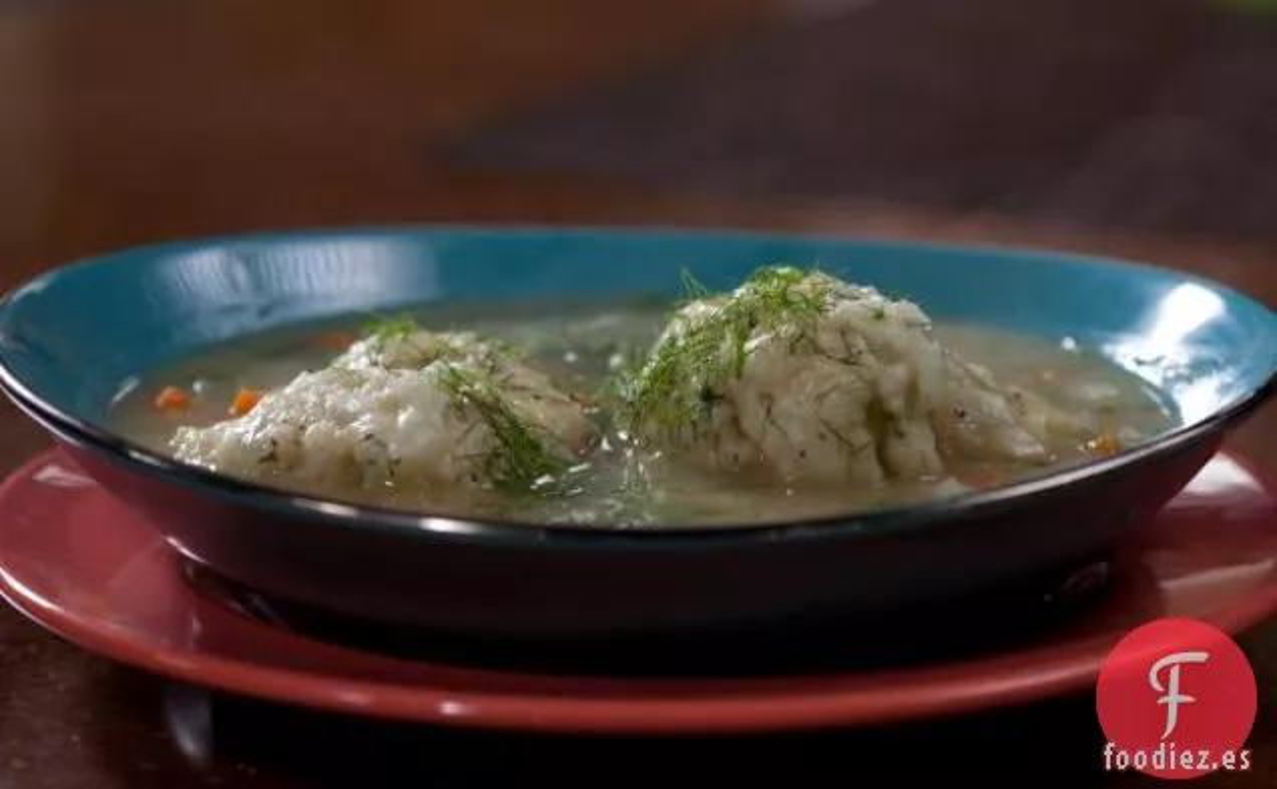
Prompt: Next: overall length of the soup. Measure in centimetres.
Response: around 17.0 cm

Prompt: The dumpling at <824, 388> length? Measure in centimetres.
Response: around 7.4 cm

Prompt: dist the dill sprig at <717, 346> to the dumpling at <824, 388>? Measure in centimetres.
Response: around 2.2 cm

